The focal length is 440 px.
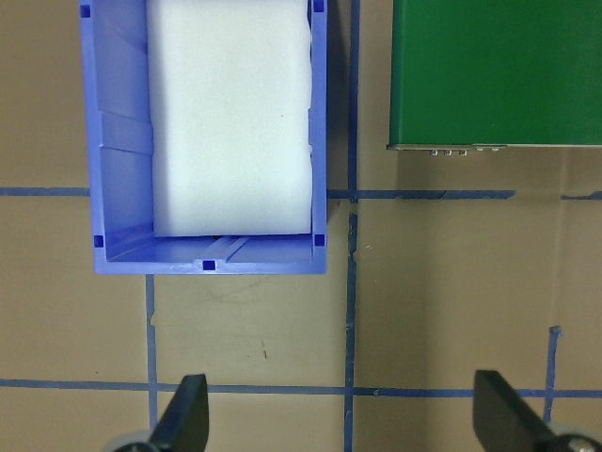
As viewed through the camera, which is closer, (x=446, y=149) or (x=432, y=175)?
(x=446, y=149)

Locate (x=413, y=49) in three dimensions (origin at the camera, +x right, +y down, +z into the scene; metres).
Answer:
(0.103, -0.168, 0.412)

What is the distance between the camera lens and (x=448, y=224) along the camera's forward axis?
49.8 centimetres

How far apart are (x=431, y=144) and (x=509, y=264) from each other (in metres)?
0.186

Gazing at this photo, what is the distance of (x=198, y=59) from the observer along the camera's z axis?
1.501 feet

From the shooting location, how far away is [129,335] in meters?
0.530

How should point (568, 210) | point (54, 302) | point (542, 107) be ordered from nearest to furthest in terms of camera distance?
point (542, 107) → point (568, 210) → point (54, 302)

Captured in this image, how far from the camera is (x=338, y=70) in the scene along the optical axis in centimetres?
48.3

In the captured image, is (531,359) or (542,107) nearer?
(542,107)

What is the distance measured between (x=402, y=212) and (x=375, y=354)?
17.2 cm

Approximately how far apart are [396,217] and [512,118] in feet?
0.512

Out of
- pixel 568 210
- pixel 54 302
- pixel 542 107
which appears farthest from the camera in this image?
pixel 54 302

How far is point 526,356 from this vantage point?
0.513 m

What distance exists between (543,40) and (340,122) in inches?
8.26

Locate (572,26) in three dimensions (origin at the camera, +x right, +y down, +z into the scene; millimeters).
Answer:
(250, -186, 404)

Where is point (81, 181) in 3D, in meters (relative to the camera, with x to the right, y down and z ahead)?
(-0.262, -0.053, 0.510)

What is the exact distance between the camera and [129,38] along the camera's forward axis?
1.378ft

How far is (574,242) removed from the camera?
0.495 m

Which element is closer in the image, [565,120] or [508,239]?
[565,120]

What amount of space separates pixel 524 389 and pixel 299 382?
26.8 cm

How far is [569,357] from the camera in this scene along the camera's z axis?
1.676 ft

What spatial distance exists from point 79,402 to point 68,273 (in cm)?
16.5

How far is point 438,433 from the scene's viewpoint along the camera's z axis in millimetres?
528
